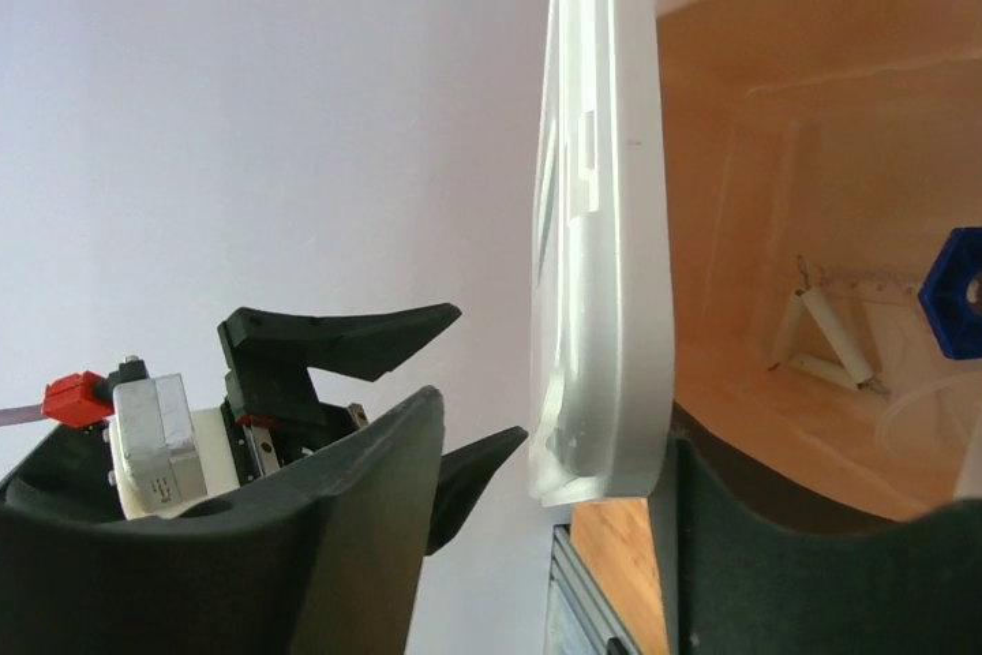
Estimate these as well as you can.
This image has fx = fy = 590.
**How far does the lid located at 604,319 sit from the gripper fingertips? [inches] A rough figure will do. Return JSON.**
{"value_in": 2}

